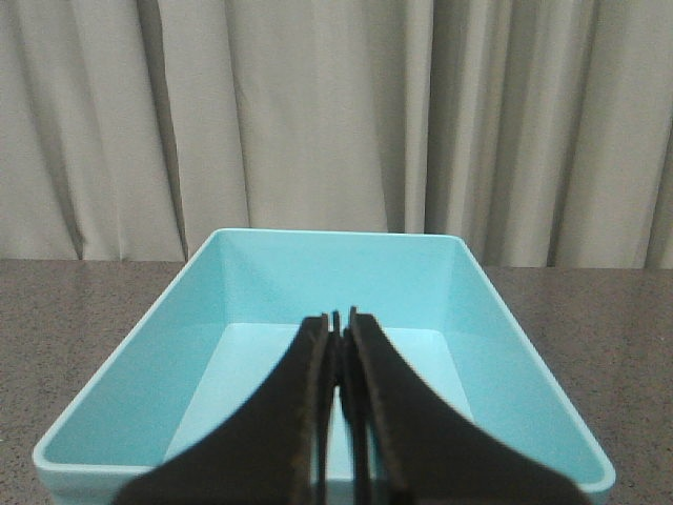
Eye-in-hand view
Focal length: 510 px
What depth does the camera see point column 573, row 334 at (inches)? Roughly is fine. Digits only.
21

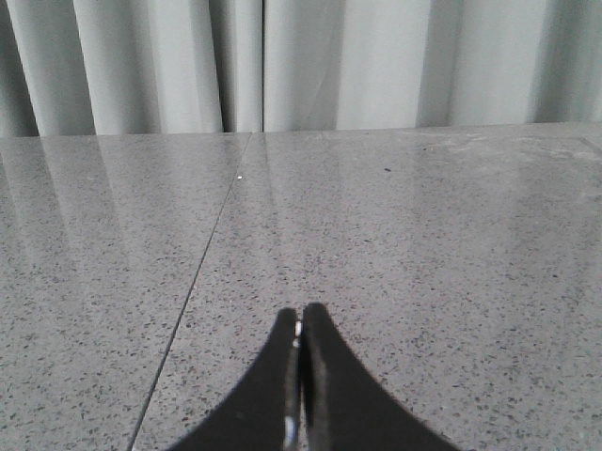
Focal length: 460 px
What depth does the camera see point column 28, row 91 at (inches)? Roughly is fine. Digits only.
27

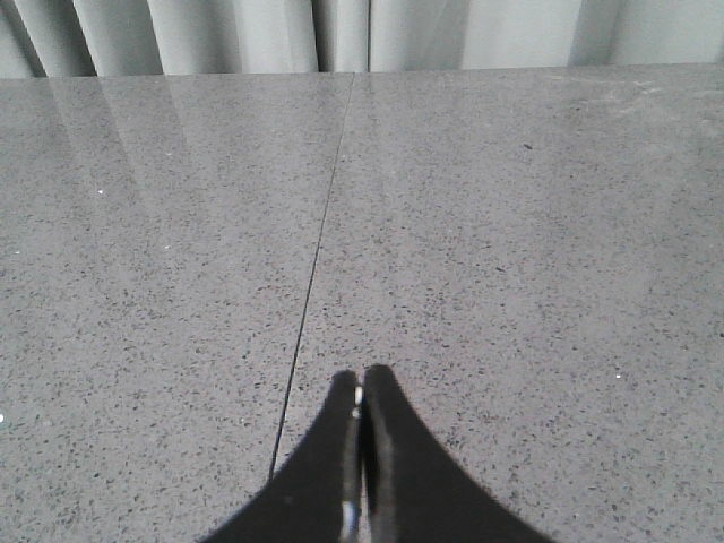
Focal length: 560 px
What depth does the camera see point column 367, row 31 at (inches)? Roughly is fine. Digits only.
25

